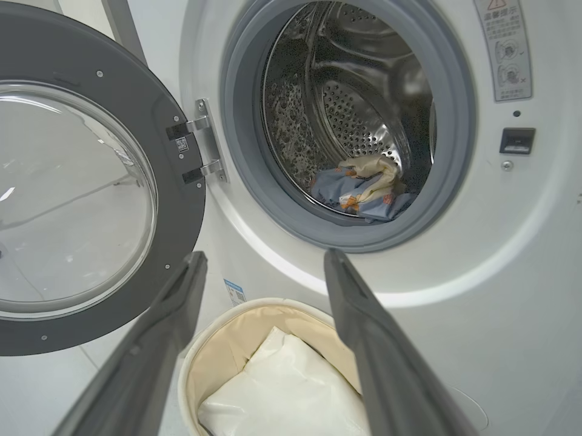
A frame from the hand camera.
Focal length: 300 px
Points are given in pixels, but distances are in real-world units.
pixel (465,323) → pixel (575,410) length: 144 millimetres
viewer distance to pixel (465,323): 362 millimetres
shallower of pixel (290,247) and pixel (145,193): Pixel (145,193)
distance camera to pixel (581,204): 245 millimetres
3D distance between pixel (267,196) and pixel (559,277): 371 millimetres
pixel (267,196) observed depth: 502 millimetres
